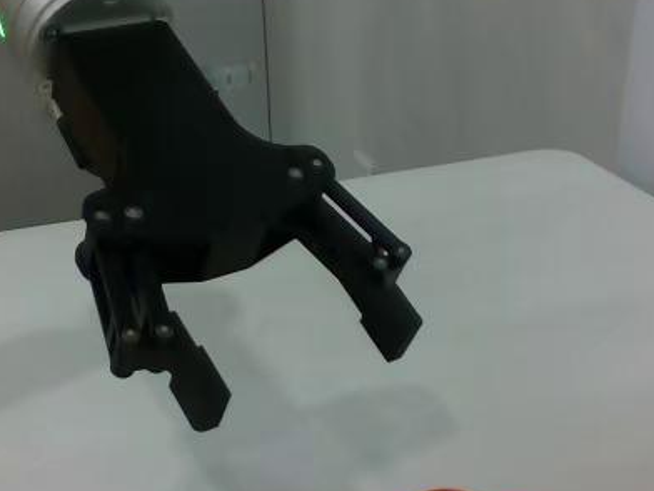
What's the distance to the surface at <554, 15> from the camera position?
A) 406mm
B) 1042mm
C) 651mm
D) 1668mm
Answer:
B
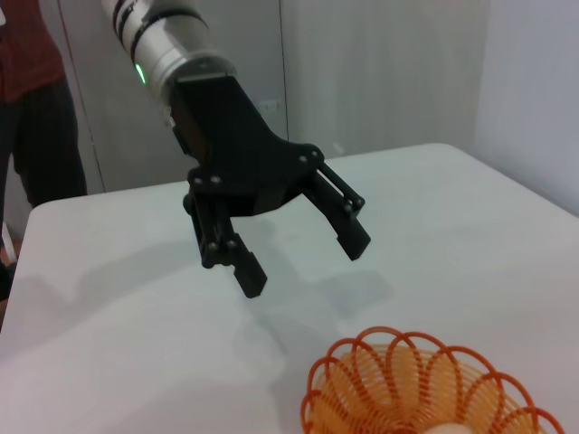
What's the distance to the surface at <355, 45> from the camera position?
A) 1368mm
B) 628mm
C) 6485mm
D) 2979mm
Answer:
A
